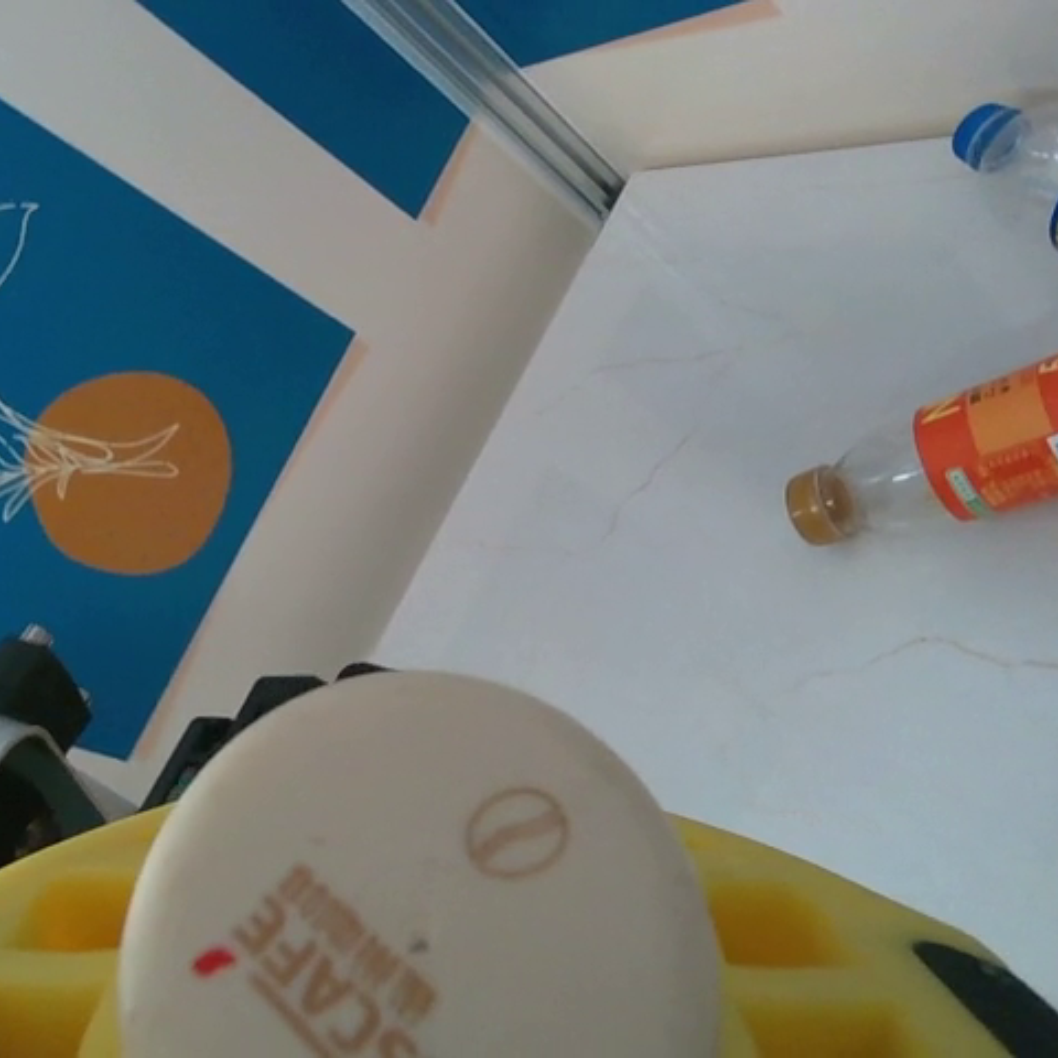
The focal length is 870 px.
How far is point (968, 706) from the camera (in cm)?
38.6
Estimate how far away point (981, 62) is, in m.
0.464
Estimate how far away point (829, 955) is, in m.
0.062
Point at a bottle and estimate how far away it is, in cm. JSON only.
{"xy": [1030, 435], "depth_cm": 35.8}
